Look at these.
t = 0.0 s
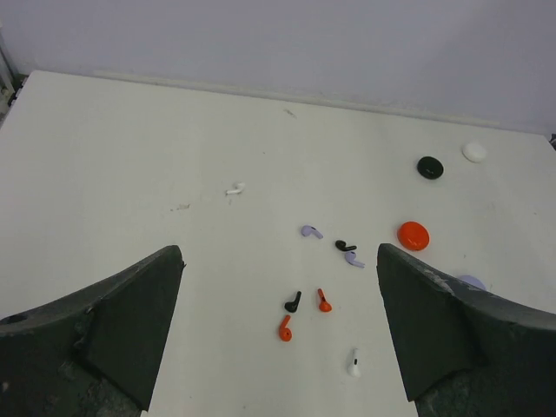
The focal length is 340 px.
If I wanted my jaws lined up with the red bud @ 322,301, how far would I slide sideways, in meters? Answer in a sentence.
To be in line with the red bud @ 322,301, the fingertips should slide 0.05 m to the right.
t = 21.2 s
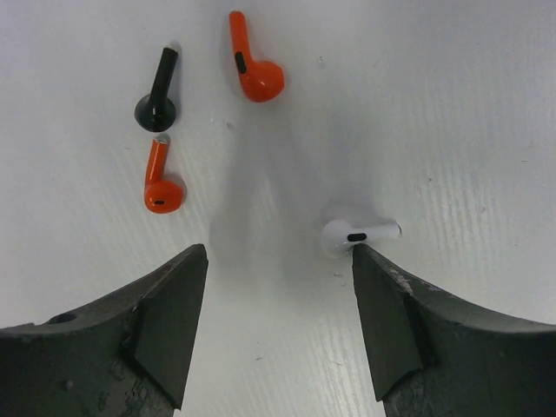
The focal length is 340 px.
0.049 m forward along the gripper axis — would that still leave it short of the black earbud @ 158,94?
nope
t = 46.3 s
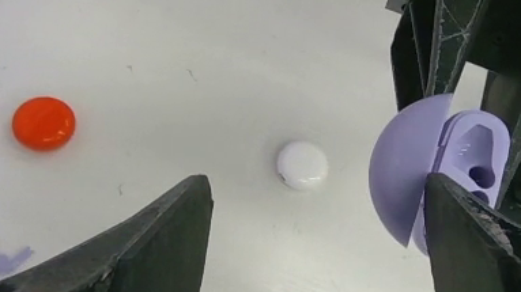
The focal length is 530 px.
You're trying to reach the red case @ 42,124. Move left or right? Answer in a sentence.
To line up with the red case @ 42,124, the gripper must shift left.
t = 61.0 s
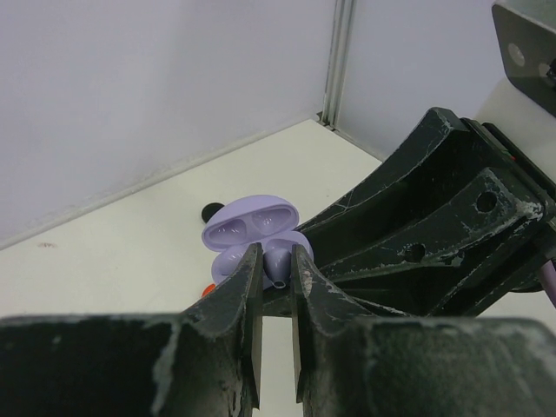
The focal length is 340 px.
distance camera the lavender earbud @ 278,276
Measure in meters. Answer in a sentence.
The distance from the camera to the lavender earbud @ 278,276 is 0.15 m.
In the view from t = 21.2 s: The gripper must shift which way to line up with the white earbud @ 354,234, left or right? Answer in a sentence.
In the photo, the white earbud @ 354,234 is found to the right of the gripper.
